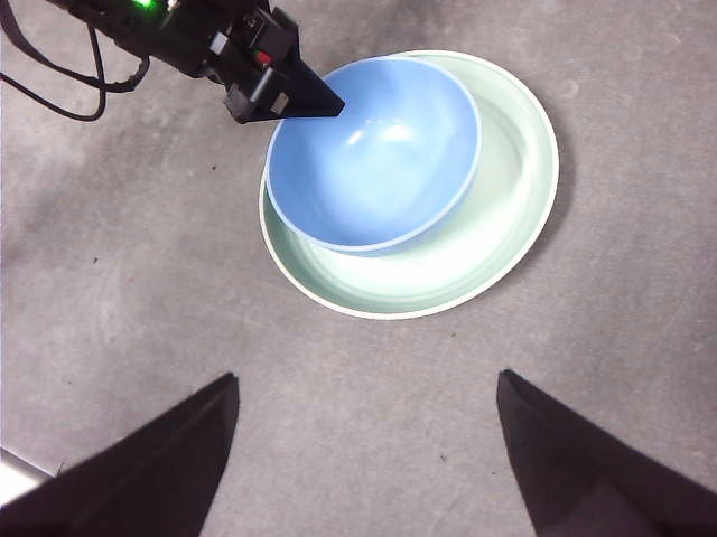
How far is it, along the gripper's heading, from the fingertips to the green plate near (421, 280)? No need to be exact.
194 millimeters
how far left or right do the fingers have to go to be in line with the blue bowl near (362, 179)
No need to be exact.
Left: 4 millimeters
How far do I need to slide sideways to line up with the green plate near (421, 280)? No need to be exact.
Right: 34 millimeters
How far forward, along the gripper's axis, is the blue bowl near (362, 179) from the tips of the jaws? No need to be exact.
256 millimeters
